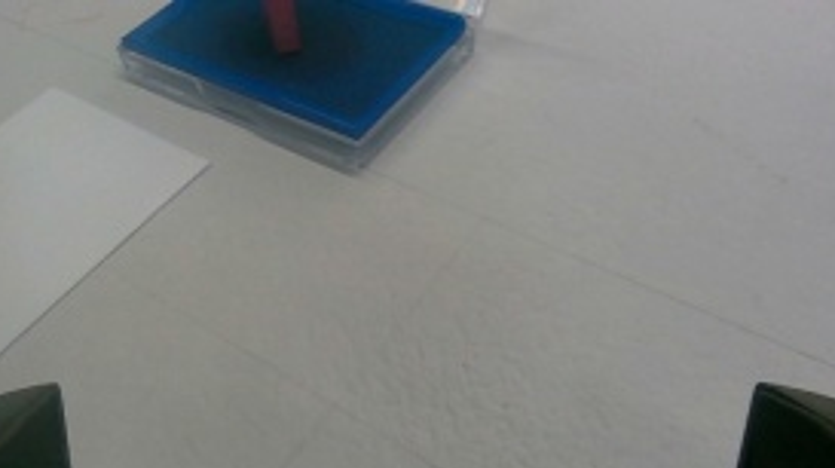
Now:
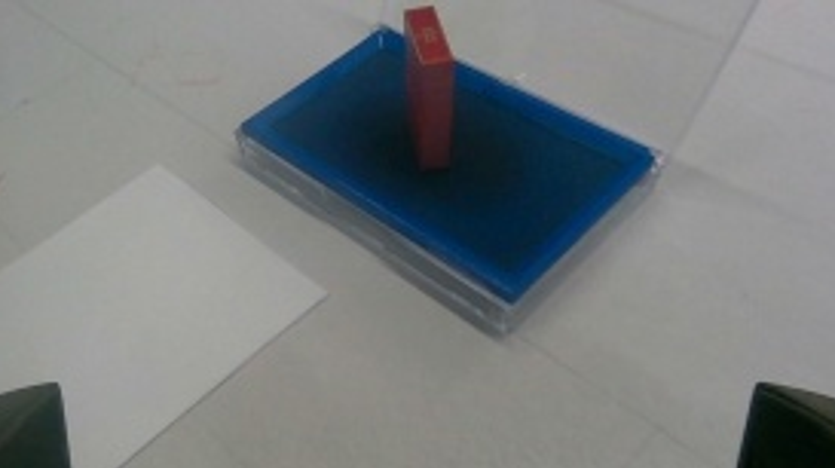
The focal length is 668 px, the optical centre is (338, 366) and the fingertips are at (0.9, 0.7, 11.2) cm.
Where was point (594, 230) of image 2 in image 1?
[423, 81]
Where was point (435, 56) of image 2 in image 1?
out of view
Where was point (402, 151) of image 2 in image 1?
[261, 42]
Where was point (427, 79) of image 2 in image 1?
out of view
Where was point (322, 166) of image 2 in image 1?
[194, 62]
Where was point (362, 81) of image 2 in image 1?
out of view
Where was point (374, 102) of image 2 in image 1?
[235, 8]
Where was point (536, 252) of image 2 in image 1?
[376, 99]
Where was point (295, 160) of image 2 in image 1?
[170, 61]
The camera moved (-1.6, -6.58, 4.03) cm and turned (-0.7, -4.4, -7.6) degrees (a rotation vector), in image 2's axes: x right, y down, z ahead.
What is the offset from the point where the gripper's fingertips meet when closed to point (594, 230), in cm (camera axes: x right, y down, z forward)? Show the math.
Same point in image 1: (423, 81)
Lens distortion: small
Corrected for the turn = (423, 81) rotated by (0.7, 4.4, 7.6) degrees = (515, 84)
Disparity in y = 84 - 230 = -146 px
Pixels from centre = 84 - 366 = -282 px
Depth = (focal length · move down - pixels from centre · move ahead) / disparity = (668 · (-6.58) - (-282) · 4.03) / (-146) = (-4395.44 - (-1136.46)) / (-146) = -3258.98 / (-146) = 22.3 cm
Right of the camera = (x - centre x) · depth / focal length = (594 - 338) · 22.3 / 668 = 8.5 cm
Down from the camera = (y - centre y) · depth / focal length = (230 - 366) · 22.3 / 668 = -4.5 cm
Offset = (right, down, depth) - fingertips = (8.5, -4.5, 22.3) - (0.9, 0.7, 11.2) = (7.6, -5.2, 11.1) cm
Is that point where the fingertips would close? no
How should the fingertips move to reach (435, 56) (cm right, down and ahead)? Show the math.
Same point in image 1: out of view, so can't triangulate
Depth by eye ≈ 20.3 cm
Right of the camera = (x - centre x) · depth / focal length = (435 - 338) · 20.3 / 668 = 2.9 cm
Down from the camera = (y - centre y) · depth / focal length = (56 - 366) · 20.3 / 668 = -9.4 cm
Offset = (right, down, depth) - fingertips = (2.9, -9.4, 20.3) - (0.9, 0.7, 11.2) = (2.0, -10.1, 9.1) cm
Is that point where the fingertips would close? no
